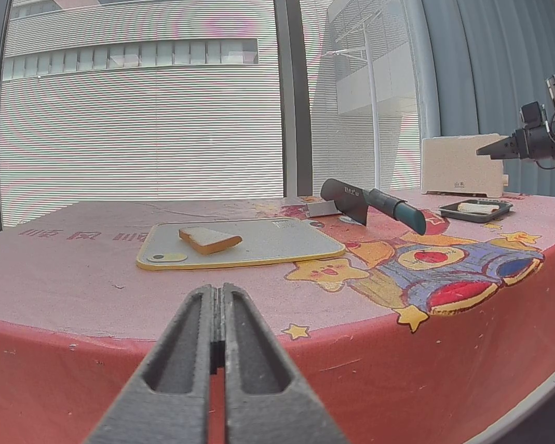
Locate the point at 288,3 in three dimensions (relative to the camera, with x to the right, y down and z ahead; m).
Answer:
(0.094, -0.885, 0.910)

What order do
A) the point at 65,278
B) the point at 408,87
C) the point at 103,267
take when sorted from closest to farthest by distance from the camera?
the point at 65,278
the point at 103,267
the point at 408,87

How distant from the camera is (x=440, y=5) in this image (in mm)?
918

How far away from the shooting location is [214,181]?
3.614ft

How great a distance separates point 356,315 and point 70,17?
1469 millimetres

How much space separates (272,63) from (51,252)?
1.083m

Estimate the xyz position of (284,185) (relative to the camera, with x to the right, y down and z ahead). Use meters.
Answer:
(0.032, -0.151, 1.168)

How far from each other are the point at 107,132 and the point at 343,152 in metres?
1.028

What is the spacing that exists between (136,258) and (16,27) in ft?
4.833

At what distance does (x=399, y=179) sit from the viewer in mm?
1276

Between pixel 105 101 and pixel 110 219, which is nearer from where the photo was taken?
pixel 110 219

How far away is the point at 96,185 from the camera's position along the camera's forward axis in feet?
3.236

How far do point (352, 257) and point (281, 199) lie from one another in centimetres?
44.9

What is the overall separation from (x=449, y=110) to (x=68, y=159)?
1.669m

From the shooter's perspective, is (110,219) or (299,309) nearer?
(299,309)

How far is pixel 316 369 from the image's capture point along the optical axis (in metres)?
0.189

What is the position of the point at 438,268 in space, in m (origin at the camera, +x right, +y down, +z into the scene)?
(0.177, 0.056, 0.295)

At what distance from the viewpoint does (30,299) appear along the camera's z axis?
7.03 inches

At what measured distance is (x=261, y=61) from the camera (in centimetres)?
102.5

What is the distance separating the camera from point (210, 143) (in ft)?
3.475

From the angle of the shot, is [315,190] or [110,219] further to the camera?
[315,190]

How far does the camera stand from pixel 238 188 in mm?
1130

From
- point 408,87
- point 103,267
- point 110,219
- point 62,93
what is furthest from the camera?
point 408,87
